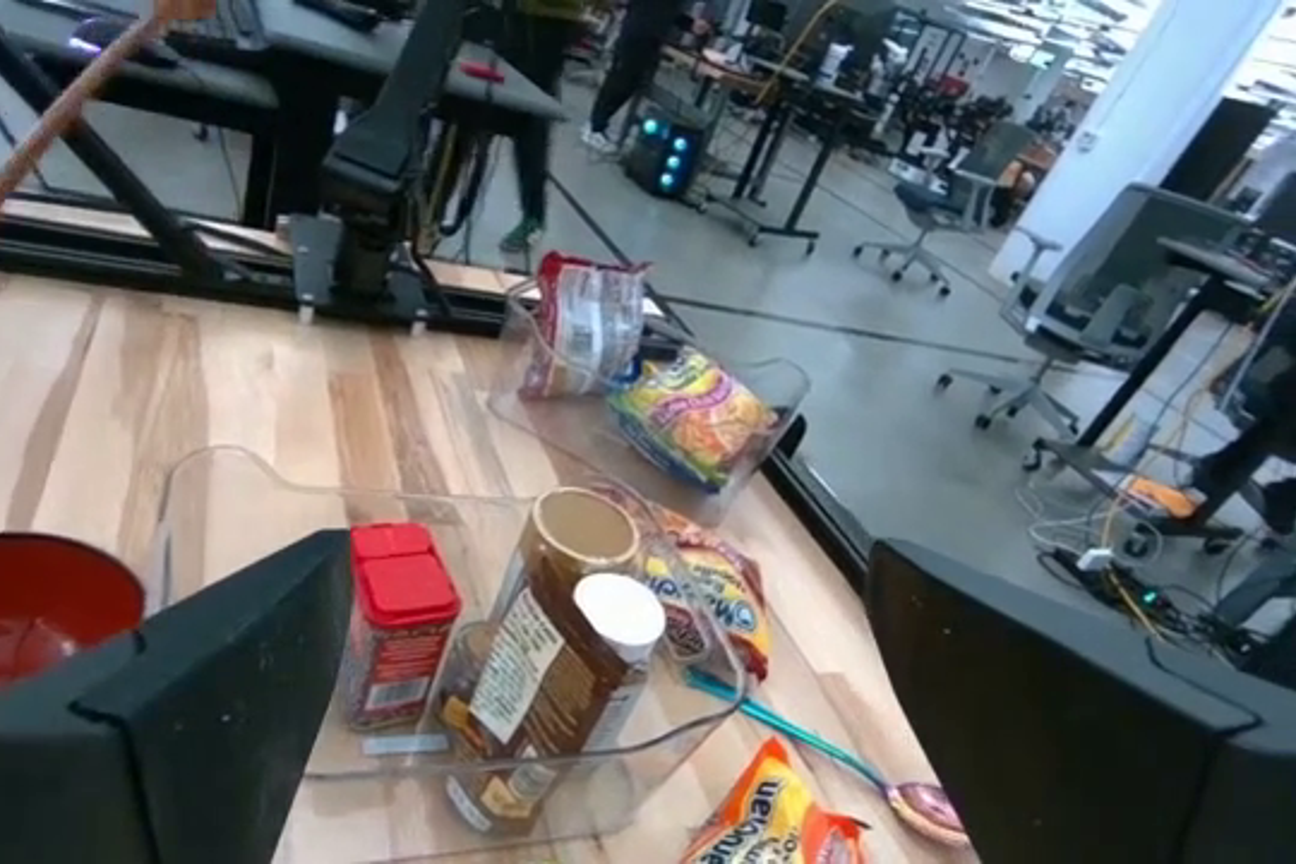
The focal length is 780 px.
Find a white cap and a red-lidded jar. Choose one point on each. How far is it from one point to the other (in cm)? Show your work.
White cap: at (615, 598), depth ≈ 37.1 cm
Red-lidded jar: at (406, 591), depth ≈ 36.9 cm
Difference across the image ≈ 9.9 cm
Depth difference = 37.1 − 36.9 = 0.2 cm
Straight-line distance = √(difference across the image² + depth difference²) = √(9.9² + 0.2²) = 9.9 cm
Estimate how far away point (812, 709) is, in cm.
51.1
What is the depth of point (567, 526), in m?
0.404
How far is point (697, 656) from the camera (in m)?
0.487
